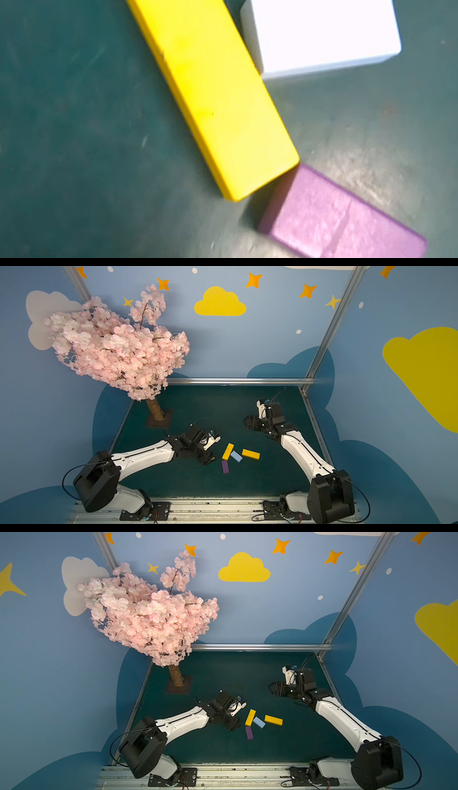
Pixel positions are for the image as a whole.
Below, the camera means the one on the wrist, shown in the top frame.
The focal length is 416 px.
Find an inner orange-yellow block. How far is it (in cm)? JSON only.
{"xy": [205, 67], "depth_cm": 15.0}
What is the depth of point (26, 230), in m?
0.144
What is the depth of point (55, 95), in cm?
15.0
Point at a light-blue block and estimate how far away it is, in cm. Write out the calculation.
Pixel: (319, 27)
Endpoints: (244, 40), (395, 16)
Span in pixels = sqrt((395 - 244)**2 + (40 - 16)**2) = 153 px
Real span ~ 6.2 cm
Depth = focal length * real span / span in pixels = 416 * 6.2 / 153 = 16.9 cm
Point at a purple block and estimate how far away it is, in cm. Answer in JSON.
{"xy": [346, 236], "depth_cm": 15.3}
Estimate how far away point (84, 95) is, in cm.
15.2
